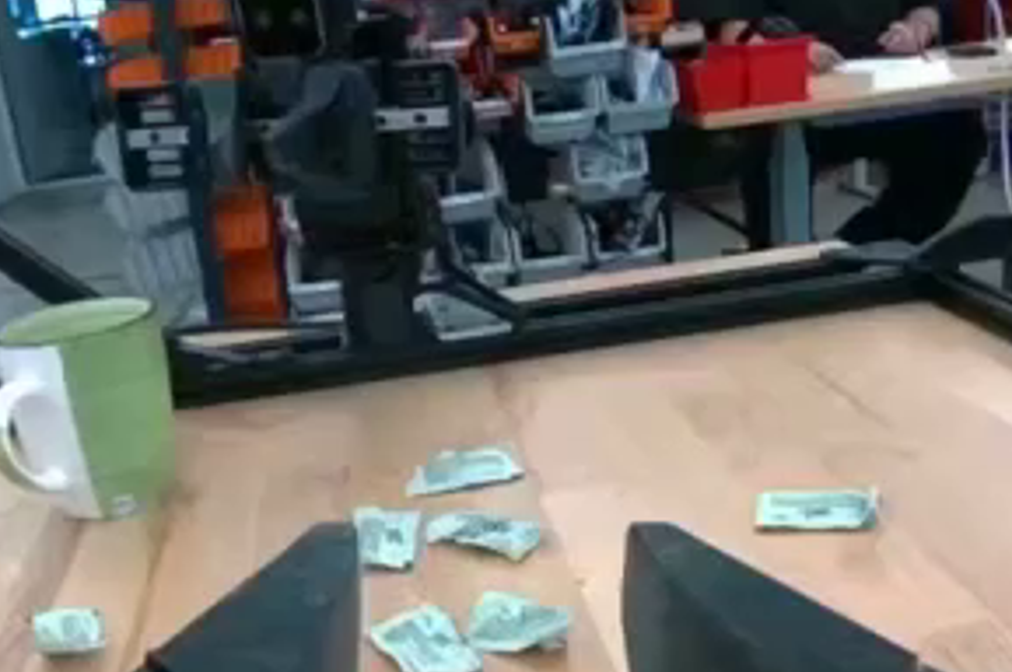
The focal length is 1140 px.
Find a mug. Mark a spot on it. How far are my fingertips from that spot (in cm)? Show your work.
Where the fingertips would meet: pixel (487, 569), depth ≈ 10.9 cm
Mug: pixel (78, 418), depth ≈ 57.1 cm
Ahead = object depth - fingertip depth = 57.1 - 10.9 = 46.2 cm
Right of the fingertips ≈ -16.1 cm
Down from the fingertips ≈ 0.3 cm
Total distance = √(ahead² + right² + down²) = √(46.2² + (-16.1)² + 0.3²) = 48.9 cm
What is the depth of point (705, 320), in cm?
76.4
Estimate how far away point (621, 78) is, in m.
2.240
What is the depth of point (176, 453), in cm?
68.1
